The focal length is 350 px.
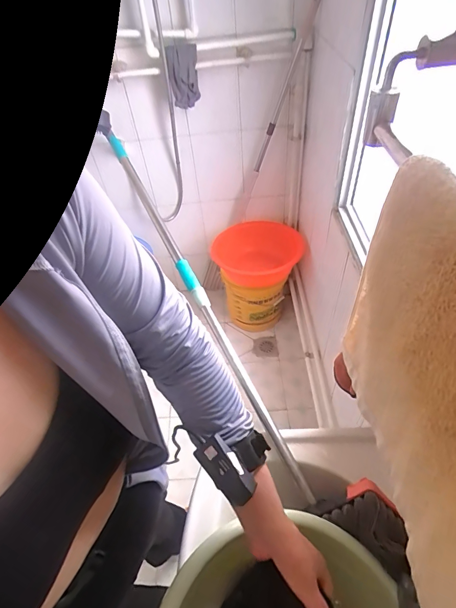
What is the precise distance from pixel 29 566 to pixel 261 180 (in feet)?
4.786

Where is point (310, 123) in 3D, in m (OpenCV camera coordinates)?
(0.270, -0.592, 1.149)

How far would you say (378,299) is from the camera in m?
0.289

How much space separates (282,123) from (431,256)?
1224 mm

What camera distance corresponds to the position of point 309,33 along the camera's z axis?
39.17 inches

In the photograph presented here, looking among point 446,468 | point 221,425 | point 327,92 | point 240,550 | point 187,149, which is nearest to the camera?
point 446,468

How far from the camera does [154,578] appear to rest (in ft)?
3.594

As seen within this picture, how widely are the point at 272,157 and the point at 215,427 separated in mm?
1244

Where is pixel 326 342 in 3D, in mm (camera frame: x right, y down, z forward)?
(447, 172, 1577)

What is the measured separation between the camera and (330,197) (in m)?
1.248

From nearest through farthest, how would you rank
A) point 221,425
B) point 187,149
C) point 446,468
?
point 446,468 < point 221,425 < point 187,149

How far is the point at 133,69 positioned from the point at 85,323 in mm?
1195

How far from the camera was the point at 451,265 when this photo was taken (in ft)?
0.665

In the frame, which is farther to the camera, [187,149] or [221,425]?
[187,149]

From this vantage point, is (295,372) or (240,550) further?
(295,372)

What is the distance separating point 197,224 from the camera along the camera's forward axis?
1.574 metres

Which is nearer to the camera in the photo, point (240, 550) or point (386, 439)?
point (386, 439)

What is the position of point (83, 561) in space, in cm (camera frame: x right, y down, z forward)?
(-13.9, 24.8, 33.7)

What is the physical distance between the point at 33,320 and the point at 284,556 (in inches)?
14.56

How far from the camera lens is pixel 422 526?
0.248 meters

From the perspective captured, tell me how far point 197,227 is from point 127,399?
1371mm

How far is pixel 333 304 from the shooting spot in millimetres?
1518

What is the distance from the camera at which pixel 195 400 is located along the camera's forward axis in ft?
1.298
